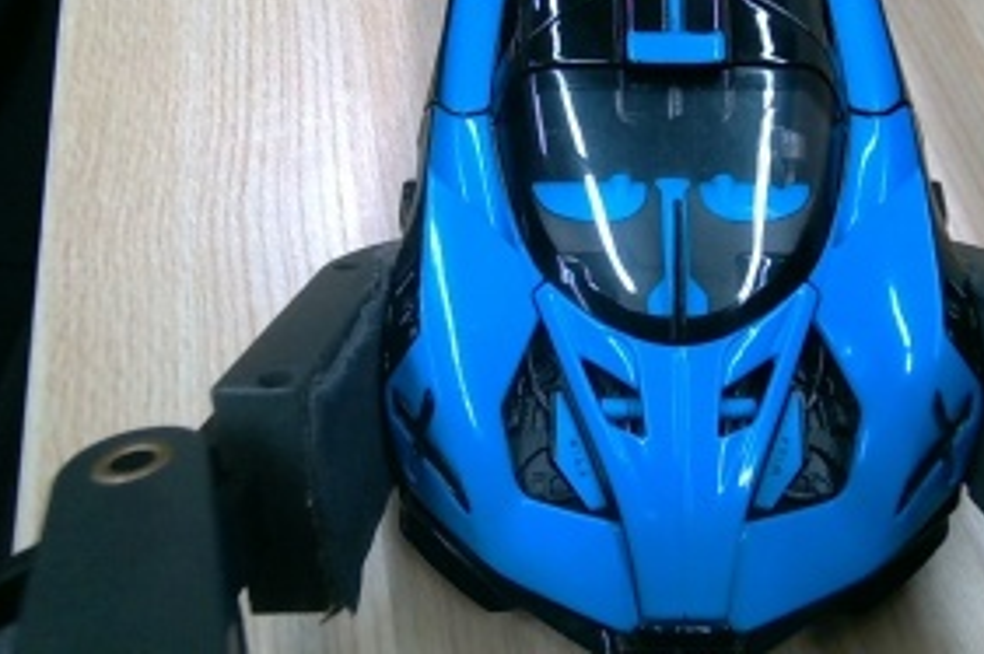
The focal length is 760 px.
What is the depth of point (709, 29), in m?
0.08
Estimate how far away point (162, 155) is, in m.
0.13
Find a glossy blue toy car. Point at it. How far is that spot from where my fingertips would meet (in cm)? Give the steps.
Where the fingertips would meet: at (657, 278), depth ~ 11.2 cm
Glossy blue toy car: at (684, 382), depth ~ 7.1 cm
Ahead = object depth - fingertip depth = 7.1 - 11.2 = -4.1 cm
Right of the fingertips ~ -0.1 cm
Down from the fingertips ~ 0.7 cm
Distance = sqrt(ahead**2 + right**2 + down**2) = sqrt((-4.1)**2 + (-0.1)**2 + 0.7**2) = 4.2 cm
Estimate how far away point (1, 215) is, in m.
0.19
